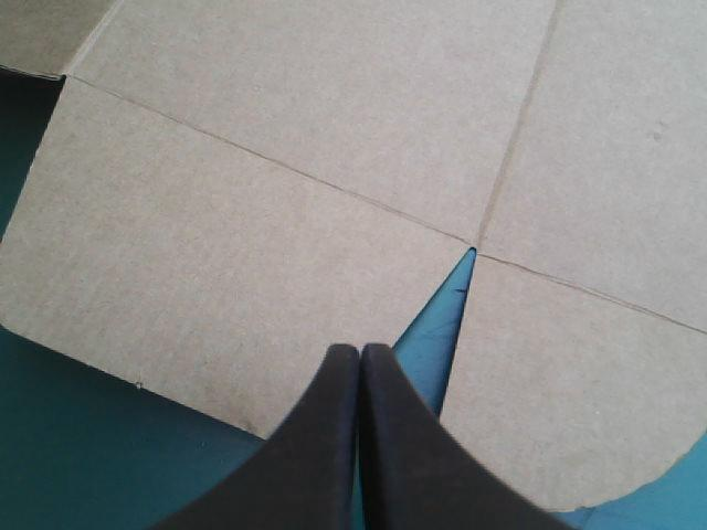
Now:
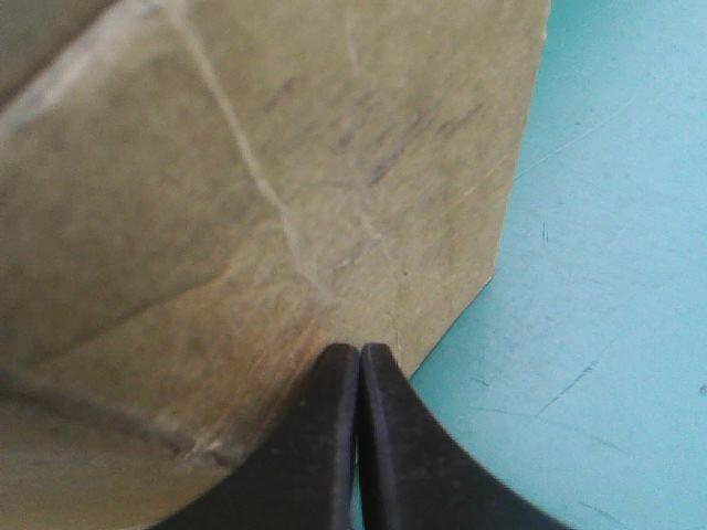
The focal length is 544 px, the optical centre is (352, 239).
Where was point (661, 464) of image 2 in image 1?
[594, 31]
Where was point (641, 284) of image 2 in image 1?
out of view
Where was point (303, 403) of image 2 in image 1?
on the gripper
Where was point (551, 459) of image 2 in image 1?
[523, 43]
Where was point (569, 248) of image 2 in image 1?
out of view
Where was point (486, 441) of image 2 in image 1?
[476, 40]
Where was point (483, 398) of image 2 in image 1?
[467, 19]
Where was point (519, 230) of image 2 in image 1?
out of view
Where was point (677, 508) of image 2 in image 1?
[611, 52]
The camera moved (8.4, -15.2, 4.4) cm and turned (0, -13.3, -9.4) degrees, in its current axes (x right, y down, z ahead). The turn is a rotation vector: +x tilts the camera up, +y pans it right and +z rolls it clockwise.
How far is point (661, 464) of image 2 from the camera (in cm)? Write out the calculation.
Match in image 1: (594, 31)
Lens distortion: small
Corrected for the turn = (594, 31) rotated by (0, 13.3, 9.4) degrees = (804, 59)
Parallax in y = 59 − 464 = -405 px
Pixels from centre = 59 − 239 = -180 px
Depth = (focal length × move down − pixels from centre × move ahead) ÷ parallax = (544 × (-15.2) − (-180) × 4.4) ÷ (-405) = (-8268.8 − (-792)) ÷ (-405) = -7476.8 ÷ (-405) = 18.5 cm
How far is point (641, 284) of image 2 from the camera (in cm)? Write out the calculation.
Match in image 1: out of view, so can't triangulate
Estimated depth ≈ 21.2 cm
